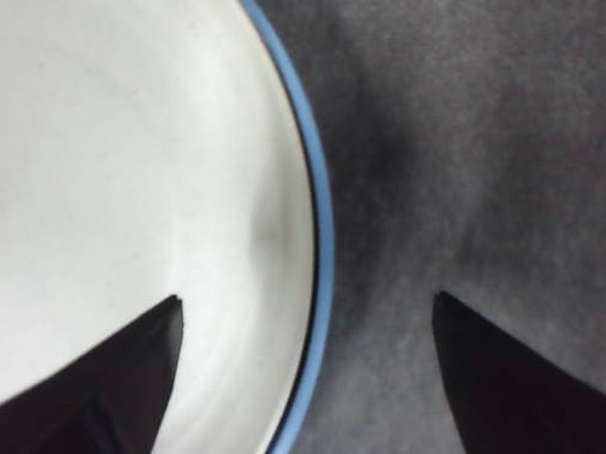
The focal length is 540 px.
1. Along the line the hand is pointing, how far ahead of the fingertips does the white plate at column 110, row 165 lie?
About 5.3 centimetres.
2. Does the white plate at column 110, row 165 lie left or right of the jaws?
Left.
